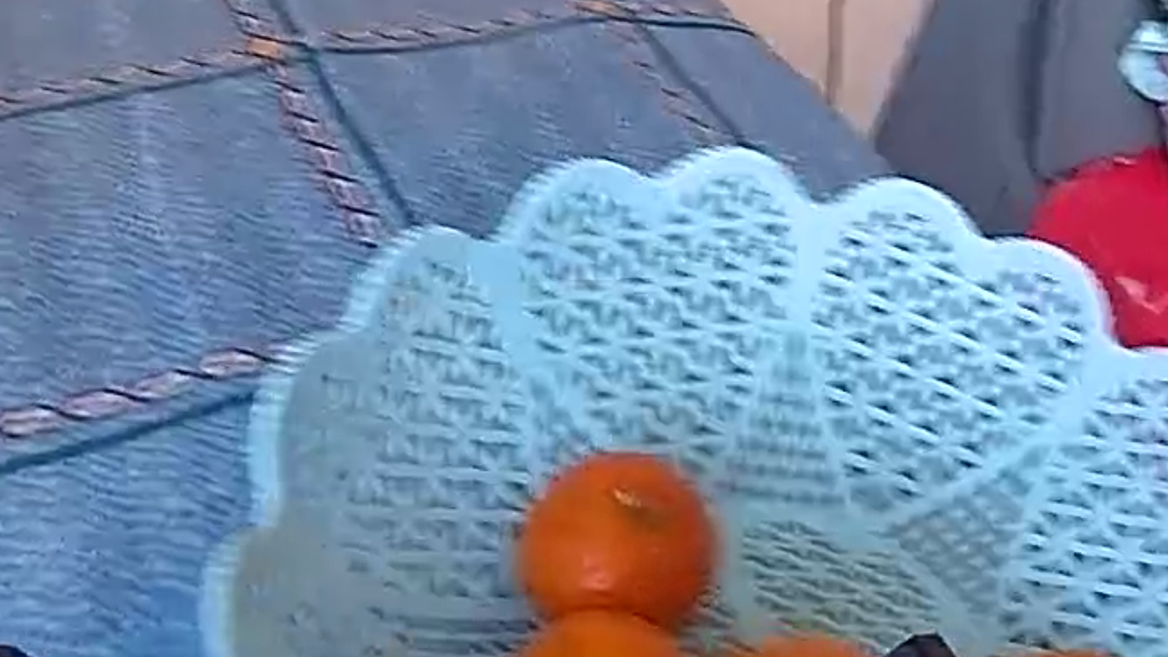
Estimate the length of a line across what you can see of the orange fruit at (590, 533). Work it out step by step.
Actual size ≈ 3.7 cm
Opposite edges: (520, 527), (716, 545)
Apparent size = √((716 − 520)² + (545 − 527)²) = 197 px
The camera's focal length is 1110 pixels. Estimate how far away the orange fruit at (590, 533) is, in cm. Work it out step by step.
Distance = focal length × actual size ÷ apparent size = 1110 × 3.7 ÷ 197 = 20.8 cm
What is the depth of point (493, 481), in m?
0.224
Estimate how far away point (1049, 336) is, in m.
0.235
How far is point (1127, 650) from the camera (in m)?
0.206
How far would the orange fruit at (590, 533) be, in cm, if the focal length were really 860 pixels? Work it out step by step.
Distance = focal length × actual size ÷ apparent size = 860 × 3.7 ÷ 197 = 16.2 cm
